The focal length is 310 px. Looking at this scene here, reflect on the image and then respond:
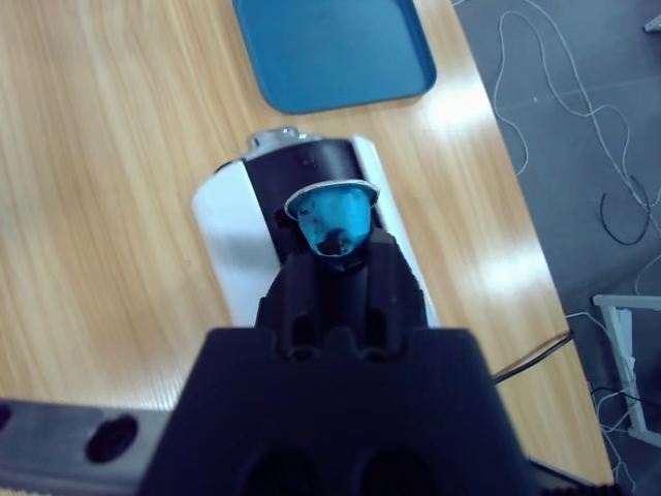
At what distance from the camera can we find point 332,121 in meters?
0.369

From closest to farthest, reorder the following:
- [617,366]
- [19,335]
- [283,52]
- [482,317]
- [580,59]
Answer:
[19,335] → [283,52] → [482,317] → [617,366] → [580,59]

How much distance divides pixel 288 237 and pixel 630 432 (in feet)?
7.421

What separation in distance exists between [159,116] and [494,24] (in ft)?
6.064

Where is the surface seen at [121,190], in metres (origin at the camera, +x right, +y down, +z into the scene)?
(-0.212, -0.069, 0.298)

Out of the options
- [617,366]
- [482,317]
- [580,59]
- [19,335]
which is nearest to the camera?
[19,335]

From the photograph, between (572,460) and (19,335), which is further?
(572,460)

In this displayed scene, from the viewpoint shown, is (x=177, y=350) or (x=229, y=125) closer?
(x=177, y=350)

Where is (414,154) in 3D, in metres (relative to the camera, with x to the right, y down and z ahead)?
(0.099, -0.139, 0.399)

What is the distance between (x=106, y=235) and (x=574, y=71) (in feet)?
7.414

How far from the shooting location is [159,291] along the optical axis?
0.300 m

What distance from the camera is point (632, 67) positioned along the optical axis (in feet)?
5.923

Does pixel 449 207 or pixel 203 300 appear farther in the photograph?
pixel 449 207

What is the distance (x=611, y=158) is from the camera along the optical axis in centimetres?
165.6

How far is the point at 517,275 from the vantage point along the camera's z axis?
0.429 metres

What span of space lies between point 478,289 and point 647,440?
1982mm

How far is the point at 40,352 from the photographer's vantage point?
0.267 meters

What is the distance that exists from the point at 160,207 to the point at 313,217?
0.260 metres

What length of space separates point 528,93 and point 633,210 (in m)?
0.901

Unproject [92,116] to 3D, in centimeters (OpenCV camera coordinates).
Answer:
(-24.2, -14.3, 29.6)

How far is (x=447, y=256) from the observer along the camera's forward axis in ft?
1.310

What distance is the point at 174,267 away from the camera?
30.6 cm

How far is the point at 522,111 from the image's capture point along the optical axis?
1.501 m
